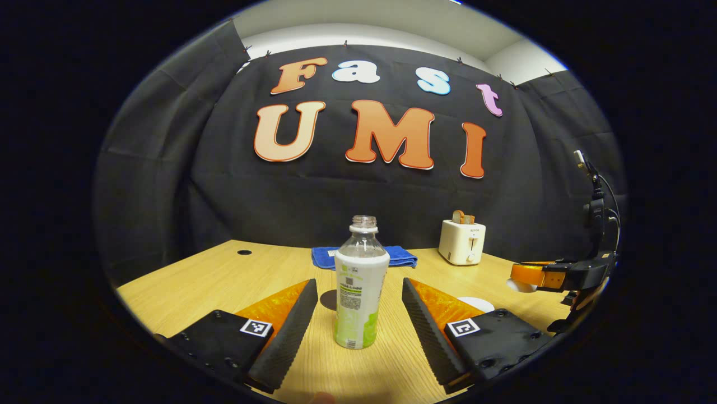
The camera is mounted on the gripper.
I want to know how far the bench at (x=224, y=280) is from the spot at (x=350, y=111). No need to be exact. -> around 81 cm
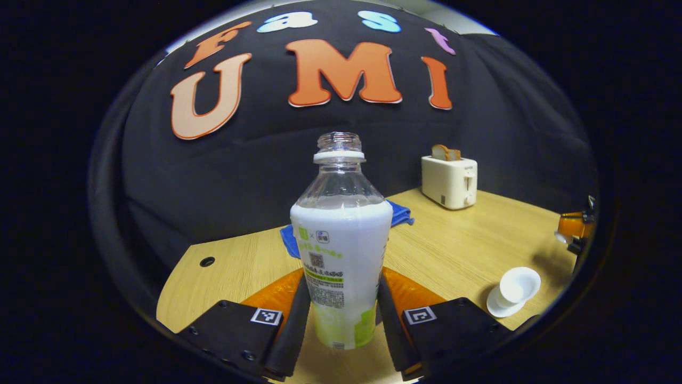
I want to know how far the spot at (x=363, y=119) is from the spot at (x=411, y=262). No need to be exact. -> around 22 cm
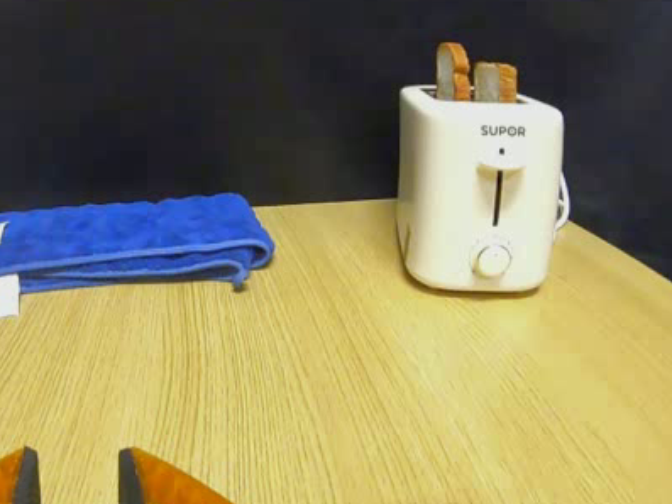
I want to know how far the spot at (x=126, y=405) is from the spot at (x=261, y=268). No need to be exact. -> around 26 cm
